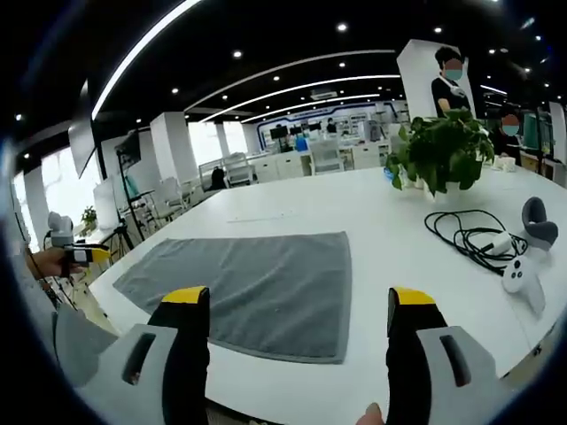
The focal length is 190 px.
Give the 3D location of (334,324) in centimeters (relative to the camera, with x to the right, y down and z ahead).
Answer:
(6.0, 17.6, 23.2)

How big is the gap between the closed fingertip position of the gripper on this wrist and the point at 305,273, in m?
0.246

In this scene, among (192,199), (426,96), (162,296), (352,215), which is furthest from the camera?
(192,199)

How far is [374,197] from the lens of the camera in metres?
0.648

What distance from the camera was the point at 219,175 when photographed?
287.1 centimetres

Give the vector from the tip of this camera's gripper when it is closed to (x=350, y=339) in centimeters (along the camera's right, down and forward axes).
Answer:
(6.6, 12.9, 7.3)

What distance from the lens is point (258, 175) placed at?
10.254ft

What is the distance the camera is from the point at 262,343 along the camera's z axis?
21.9 cm

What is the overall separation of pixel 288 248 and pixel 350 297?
217 millimetres

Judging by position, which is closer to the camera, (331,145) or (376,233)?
(376,233)

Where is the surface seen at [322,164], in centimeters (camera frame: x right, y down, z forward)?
(43.8, -64.7, 284.2)

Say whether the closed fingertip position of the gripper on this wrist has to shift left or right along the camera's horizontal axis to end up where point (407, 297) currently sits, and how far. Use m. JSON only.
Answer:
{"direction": "right", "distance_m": 0.053}

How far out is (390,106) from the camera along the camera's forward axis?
5190mm

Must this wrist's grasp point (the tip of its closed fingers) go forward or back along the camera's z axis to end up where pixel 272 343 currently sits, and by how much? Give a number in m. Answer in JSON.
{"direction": "forward", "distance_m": 0.090}

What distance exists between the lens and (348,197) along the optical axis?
0.705 metres

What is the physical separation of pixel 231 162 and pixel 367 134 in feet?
8.314

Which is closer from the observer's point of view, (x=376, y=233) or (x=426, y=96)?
(x=376, y=233)

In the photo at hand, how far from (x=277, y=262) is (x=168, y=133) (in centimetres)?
476.6

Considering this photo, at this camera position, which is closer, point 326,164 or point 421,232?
point 421,232

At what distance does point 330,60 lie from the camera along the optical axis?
336.1cm

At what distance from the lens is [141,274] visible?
423mm

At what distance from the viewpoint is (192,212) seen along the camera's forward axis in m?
0.996

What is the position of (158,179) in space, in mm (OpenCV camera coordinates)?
(-3766, -737, 4168)

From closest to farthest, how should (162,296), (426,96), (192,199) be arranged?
(162,296)
(426,96)
(192,199)

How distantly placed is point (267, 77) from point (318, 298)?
5.021m

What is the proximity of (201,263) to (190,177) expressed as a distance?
4.588 meters

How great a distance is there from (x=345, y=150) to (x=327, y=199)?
2.246 meters
